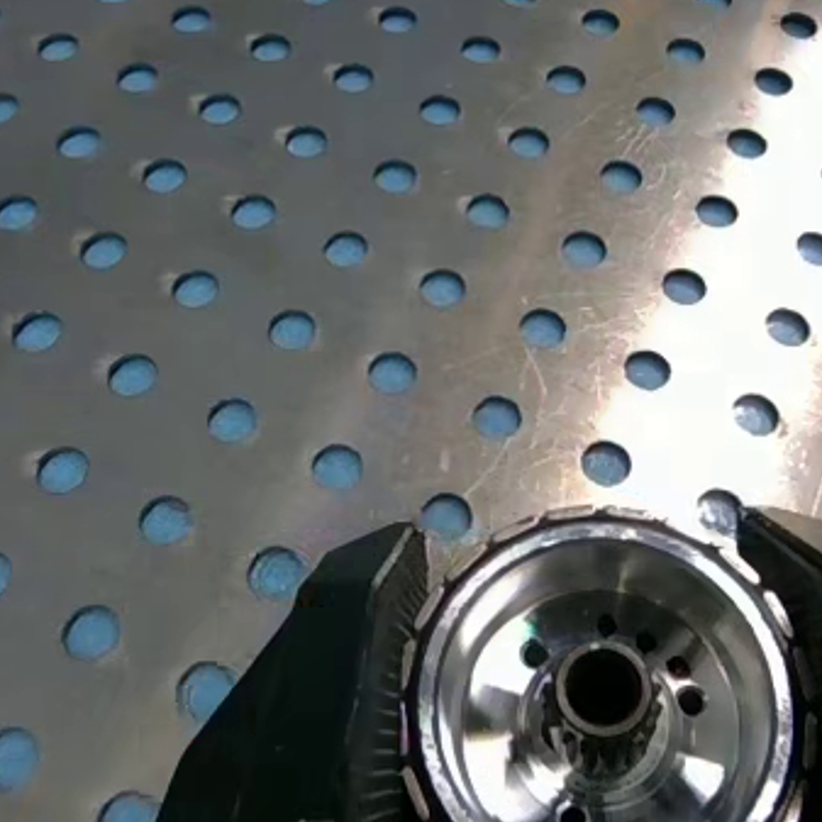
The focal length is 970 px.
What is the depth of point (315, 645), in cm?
8.8
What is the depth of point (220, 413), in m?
0.129
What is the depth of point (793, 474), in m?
0.126
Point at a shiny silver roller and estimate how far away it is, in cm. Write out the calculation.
Pixel: (606, 715)
Edge pixels: (411, 724), (806, 724)
Apparent size = 806 − 411 = 395 px
True size ≈ 3.7 cm
Distance = focal length × true size ÷ apparent size = 970 × 3.7 ÷ 395 = 9.1 cm
